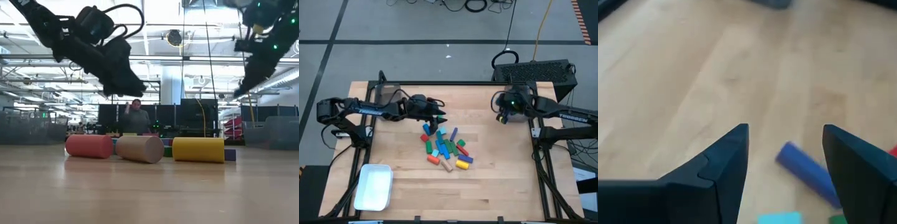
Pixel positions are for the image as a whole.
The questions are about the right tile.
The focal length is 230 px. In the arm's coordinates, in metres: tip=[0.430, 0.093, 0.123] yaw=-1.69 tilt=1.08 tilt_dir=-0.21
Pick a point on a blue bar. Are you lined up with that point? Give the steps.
Blue bar: pixel (809, 173)
Spot straight below the gripper: (751, 213)
Gap right in the picture ≈ 0.050 m
Gap up in the picture ≈ 0.031 m
Picture right, in the arm's axes = (cos(yaw), sin(yaw)) = (cos(-1.69), sin(-1.69)) = (-0.119, -0.993)
Picture up, in the arm's axes = (-sin(yaw), cos(yaw)) = (0.993, -0.119)
Move = gap right × picture right + gap up × picture up = 0.050 × (-0.119, -0.993) + 0.031 × (0.993, -0.119) = (0.025, -0.053) m
Goal = tip + move = (0.430, 0.093) + (0.025, -0.053) = (0.455, 0.040) m
Distance to move = √(0.025² + (-0.053)²) = 0.059 m
Lined up (within 0.02 m)? 0.059 ≥ 0.02, so no
